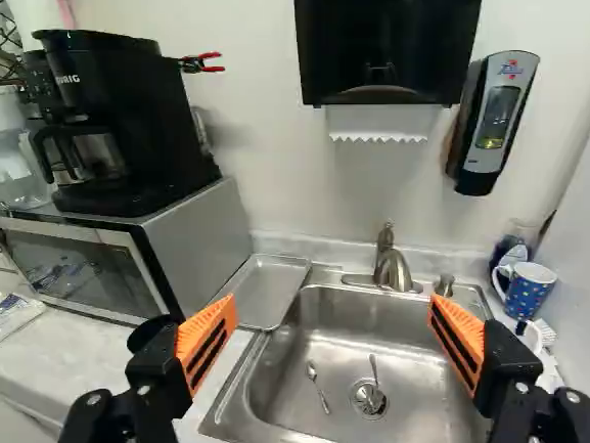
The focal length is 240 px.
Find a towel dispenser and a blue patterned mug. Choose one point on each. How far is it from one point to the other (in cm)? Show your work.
Towel dispenser: pixel (376, 45), depth ≈ 40.1 cm
Blue patterned mug: pixel (533, 280), depth ≈ 58.8 cm
Gap across the image ≈ 59.0 cm
Depth gap = 58.8 - 40.1 = 18.7 cm
Straight-line distance = √(gap across the image² + depth gap²) = √(59.0² + 18.7²) = 61.9 cm
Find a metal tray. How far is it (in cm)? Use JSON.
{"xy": [265, 284], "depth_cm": 81.0}
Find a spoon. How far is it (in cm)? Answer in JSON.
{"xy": [311, 371], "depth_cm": 76.5}
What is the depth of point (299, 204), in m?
0.844
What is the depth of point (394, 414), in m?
0.669
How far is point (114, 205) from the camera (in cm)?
50.6
